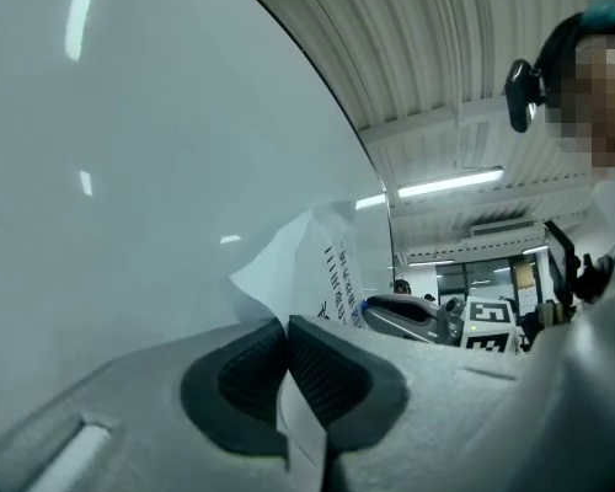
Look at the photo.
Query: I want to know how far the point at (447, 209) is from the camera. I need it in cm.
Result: 257 centimeters.
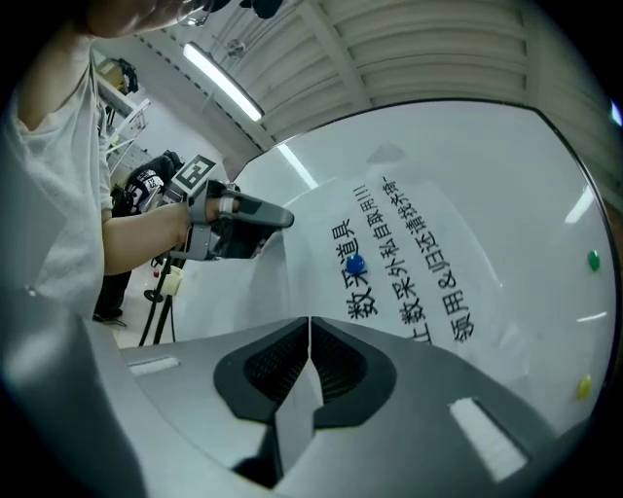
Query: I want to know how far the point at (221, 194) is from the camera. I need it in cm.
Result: 19 centimeters.
